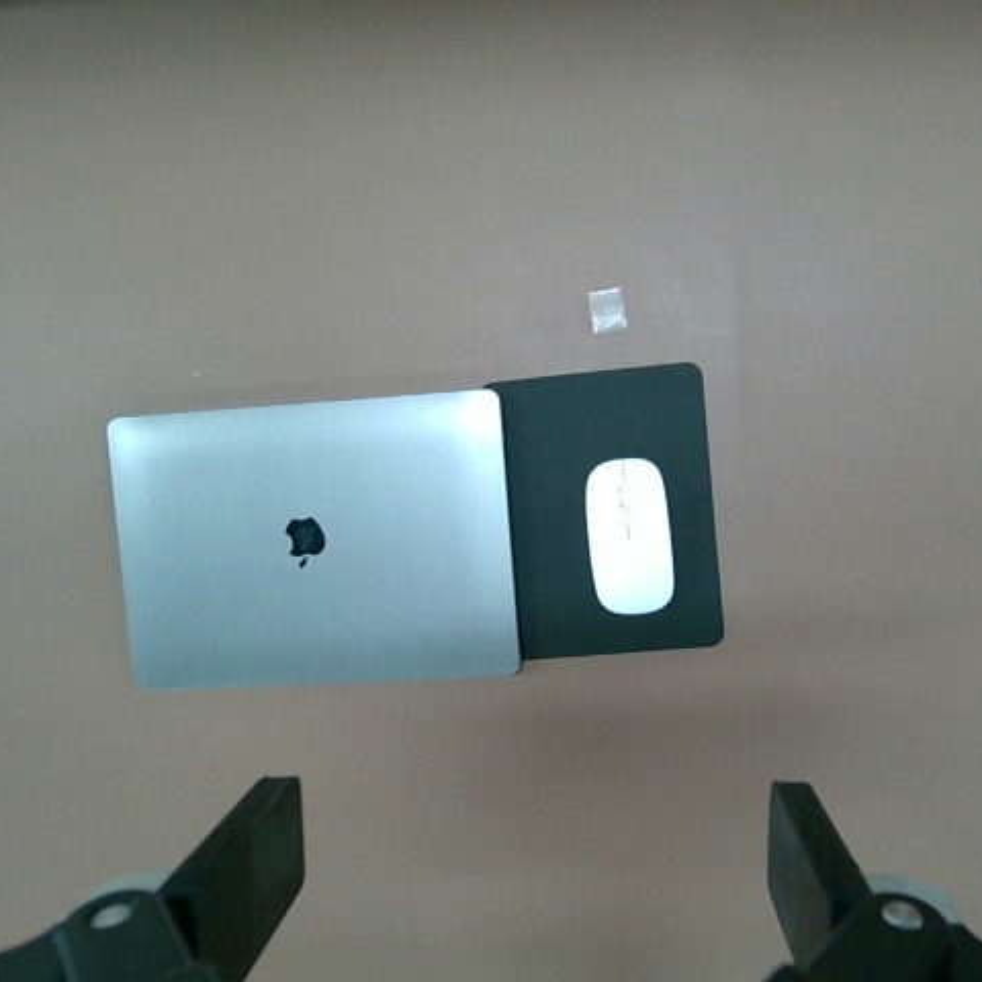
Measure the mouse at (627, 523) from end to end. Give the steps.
Physical span ≈ 11.5 cm
Edge pixels: (620, 458), (638, 614)
Span in pixels = sqrt((638 - 620)^2 + (614 - 458)^2) = 157 px
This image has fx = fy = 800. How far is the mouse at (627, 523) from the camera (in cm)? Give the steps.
Distance from the camera = focal length * physical span / span in pixels = 800 * 11.5 / 157 = 58.6 cm
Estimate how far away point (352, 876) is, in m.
0.618
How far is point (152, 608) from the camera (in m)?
0.603
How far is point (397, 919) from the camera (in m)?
0.618
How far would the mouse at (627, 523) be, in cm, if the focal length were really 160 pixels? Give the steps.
Distance from the camera = focal length * physical span / span in pixels = 160 * 11.5 / 157 = 11.7 cm
